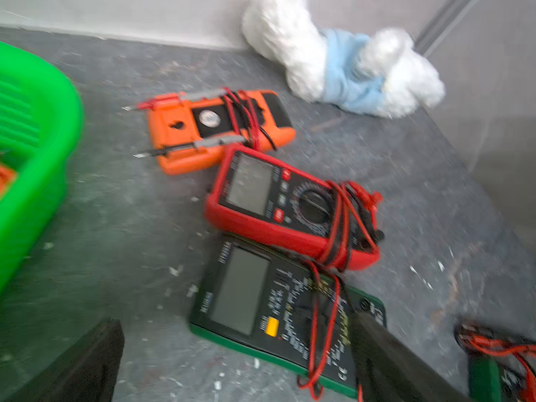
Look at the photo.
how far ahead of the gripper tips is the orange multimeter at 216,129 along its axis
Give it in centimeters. I'd say 20.8 centimeters.
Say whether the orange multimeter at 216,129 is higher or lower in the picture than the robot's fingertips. In the picture, the orange multimeter at 216,129 appears higher than the robot's fingertips.
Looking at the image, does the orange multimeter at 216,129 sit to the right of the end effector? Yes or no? no
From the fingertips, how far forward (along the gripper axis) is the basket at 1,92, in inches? That'd be 5.7 inches.
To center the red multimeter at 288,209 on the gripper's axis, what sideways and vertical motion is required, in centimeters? Go 4.9 centimeters right and 2.7 centimeters down.
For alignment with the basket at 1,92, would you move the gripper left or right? Confirmed: left.
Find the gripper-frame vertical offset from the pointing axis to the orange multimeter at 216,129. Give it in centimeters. Go 2.6 centimeters up.
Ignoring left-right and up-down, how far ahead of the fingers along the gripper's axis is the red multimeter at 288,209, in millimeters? About 135 millimeters.
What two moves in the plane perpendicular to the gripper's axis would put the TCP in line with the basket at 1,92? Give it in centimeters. The gripper should go 18.7 centimeters left and 6.8 centimeters up.
